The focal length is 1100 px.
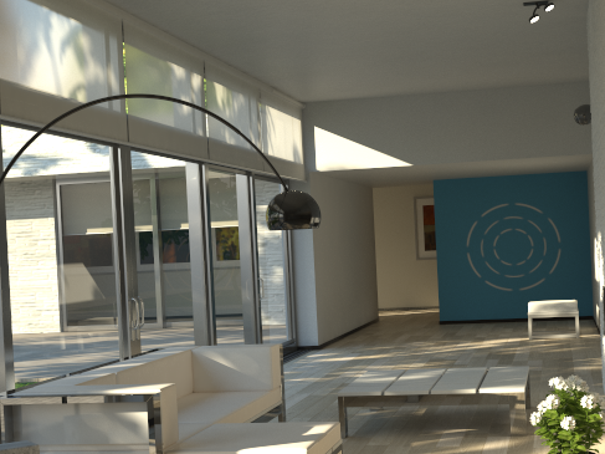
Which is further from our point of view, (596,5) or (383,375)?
(383,375)

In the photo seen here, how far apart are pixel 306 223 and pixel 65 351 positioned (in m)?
2.27

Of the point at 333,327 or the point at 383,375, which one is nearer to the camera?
the point at 383,375

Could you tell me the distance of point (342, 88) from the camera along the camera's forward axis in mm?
12575

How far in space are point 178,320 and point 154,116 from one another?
169 centimetres

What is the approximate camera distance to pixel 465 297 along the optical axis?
653 inches

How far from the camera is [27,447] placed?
4767mm

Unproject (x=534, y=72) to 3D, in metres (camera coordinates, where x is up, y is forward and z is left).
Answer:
(1.68, 12.01, -2.54)

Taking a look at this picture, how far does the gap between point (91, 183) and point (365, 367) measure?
4.72 meters

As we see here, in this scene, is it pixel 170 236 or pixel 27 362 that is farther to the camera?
pixel 170 236

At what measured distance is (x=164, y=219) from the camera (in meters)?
8.87

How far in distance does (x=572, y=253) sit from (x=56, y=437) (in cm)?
1220

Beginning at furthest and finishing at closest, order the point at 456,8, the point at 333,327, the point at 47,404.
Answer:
the point at 333,327 > the point at 456,8 > the point at 47,404

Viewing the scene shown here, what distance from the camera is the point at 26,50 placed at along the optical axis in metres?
6.56

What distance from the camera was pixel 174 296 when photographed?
8992 millimetres

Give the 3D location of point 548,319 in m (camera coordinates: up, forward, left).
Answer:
(-1.37, 16.29, -3.67)

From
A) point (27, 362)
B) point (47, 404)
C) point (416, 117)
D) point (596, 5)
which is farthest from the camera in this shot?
point (416, 117)

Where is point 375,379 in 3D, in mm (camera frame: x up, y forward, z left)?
(-1091, 7821, -524)

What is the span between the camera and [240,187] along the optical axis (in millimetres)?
11373

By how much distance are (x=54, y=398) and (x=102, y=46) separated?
329 centimetres

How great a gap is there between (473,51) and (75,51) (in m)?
4.53

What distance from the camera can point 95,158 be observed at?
760 cm

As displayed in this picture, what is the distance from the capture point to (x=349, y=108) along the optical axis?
13513 mm
